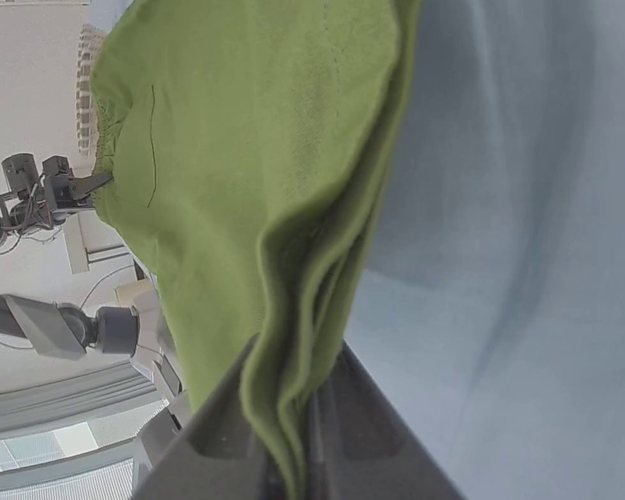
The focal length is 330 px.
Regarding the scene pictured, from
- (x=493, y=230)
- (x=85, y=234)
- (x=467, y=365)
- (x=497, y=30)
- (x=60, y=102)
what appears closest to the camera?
(x=497, y=30)

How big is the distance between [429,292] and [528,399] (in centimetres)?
5.3

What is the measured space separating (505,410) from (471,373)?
1.9 cm

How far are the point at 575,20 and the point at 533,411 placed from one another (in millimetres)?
121

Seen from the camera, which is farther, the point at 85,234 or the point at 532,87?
the point at 85,234

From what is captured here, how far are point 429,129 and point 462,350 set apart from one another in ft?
0.26

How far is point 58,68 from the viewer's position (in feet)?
6.40

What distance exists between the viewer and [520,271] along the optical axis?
95 mm

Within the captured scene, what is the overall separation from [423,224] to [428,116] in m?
0.04

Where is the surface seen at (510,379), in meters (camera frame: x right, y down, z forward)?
(0.068, 0.047, 0.107)

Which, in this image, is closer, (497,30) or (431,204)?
(497,30)

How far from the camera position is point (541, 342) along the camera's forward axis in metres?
0.10

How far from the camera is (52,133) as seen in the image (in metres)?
2.27

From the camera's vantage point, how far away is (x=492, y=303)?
4.16 inches

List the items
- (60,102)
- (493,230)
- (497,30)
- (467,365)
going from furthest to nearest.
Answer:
(60,102) → (467,365) → (493,230) → (497,30)

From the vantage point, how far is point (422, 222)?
117 mm

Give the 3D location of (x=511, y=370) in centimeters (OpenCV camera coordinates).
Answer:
(6.8, 4.4, 10.6)

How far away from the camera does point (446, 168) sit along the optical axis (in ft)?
0.34

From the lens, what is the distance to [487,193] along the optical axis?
96mm

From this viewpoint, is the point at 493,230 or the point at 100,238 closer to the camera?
the point at 493,230

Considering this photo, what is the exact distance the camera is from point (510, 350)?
0.10 m

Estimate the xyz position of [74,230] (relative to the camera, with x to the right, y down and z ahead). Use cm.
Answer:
(-236.0, -7.8, 284.9)
